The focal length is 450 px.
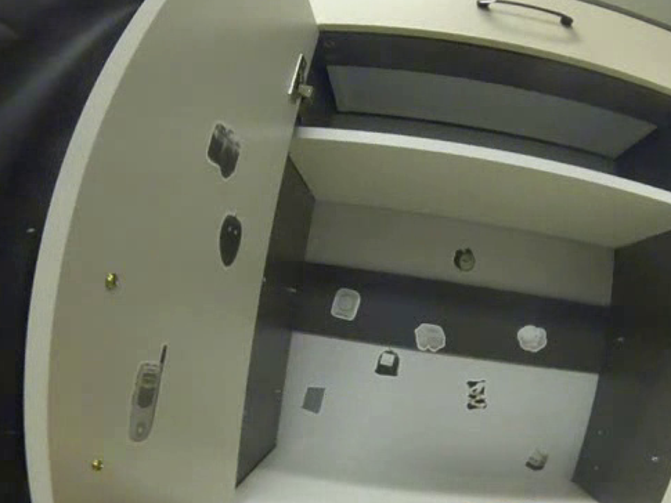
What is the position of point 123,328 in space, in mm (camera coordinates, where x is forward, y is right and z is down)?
(189, -100, 38)

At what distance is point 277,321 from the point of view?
1.739 feet

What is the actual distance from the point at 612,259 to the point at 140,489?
71.8cm

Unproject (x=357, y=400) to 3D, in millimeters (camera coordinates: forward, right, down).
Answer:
(610, 32, 245)

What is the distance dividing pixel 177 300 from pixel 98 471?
4.65 inches

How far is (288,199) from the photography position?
1.643 ft

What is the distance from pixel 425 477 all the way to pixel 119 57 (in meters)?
0.638

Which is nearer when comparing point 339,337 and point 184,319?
point 184,319

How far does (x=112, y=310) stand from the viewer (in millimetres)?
181

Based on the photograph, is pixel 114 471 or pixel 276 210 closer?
pixel 114 471

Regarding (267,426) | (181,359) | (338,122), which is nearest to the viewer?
(181,359)

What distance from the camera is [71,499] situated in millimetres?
138

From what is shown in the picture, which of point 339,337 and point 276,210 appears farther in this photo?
point 339,337

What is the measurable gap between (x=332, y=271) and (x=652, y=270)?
18.20 inches

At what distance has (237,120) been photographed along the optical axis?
0.294m

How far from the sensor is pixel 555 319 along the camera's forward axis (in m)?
0.607

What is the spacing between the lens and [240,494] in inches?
16.17

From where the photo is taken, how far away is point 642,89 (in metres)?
0.411

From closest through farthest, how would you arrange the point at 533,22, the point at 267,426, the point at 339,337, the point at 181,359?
the point at 181,359
the point at 533,22
the point at 267,426
the point at 339,337

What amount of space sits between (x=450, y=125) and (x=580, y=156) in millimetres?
232

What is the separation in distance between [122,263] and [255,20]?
0.227 m

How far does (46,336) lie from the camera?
0.139m

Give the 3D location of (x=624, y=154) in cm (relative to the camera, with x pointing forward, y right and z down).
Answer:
(60.8, 47.0, -20.6)
